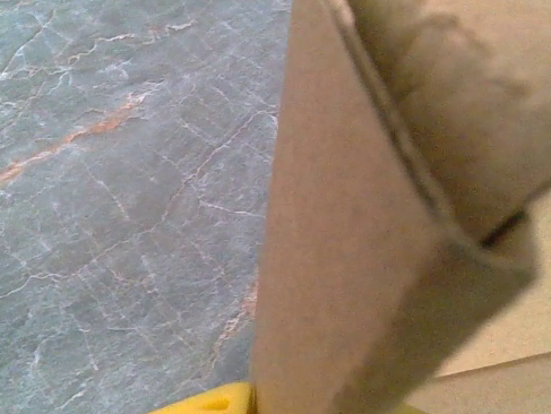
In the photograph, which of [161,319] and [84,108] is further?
[84,108]

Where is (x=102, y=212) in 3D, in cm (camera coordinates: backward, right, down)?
(-17.5, -6.9, 0.2)

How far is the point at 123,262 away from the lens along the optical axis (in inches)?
6.59

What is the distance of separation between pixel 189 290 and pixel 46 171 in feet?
0.253

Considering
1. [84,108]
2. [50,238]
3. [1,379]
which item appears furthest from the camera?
[84,108]

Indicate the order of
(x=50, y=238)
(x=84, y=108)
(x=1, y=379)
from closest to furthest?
(x=1, y=379)
(x=50, y=238)
(x=84, y=108)

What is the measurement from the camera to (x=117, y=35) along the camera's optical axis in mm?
216

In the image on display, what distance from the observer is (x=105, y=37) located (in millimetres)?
214

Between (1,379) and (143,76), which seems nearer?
(1,379)

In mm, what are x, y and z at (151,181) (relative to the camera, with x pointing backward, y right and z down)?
(-184, -52, -10)

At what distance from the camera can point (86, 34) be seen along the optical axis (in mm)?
213

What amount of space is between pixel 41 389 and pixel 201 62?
0.156 meters

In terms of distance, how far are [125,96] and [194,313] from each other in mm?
104

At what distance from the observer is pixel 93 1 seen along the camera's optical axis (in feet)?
0.732

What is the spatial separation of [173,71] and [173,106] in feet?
0.067

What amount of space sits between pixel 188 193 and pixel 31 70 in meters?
0.094

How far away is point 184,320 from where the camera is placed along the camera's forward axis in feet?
0.529

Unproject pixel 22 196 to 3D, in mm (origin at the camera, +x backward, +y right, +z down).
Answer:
(-173, -100, -4)

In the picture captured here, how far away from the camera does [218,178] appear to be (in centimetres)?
19.0

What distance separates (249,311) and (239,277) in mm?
14

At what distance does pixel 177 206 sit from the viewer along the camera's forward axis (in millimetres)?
181

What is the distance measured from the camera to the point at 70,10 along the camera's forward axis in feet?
0.717

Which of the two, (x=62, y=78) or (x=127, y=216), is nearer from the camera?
(x=127, y=216)
